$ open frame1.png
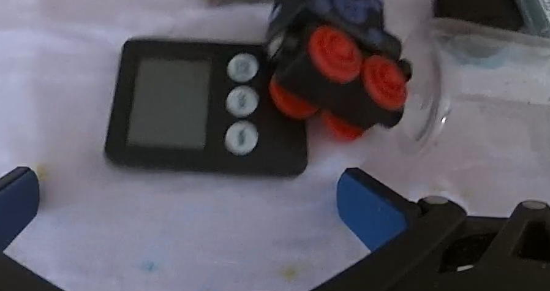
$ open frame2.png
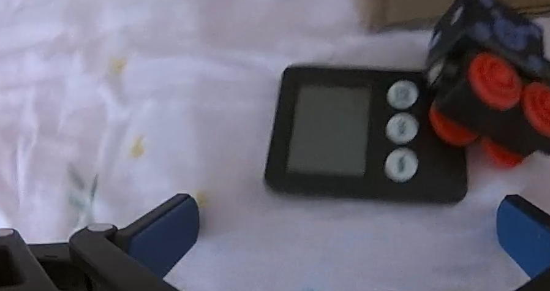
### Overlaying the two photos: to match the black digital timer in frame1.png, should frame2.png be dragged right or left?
Left.

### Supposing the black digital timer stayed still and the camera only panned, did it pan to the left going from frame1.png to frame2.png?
Yes.

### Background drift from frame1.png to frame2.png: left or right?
Right.

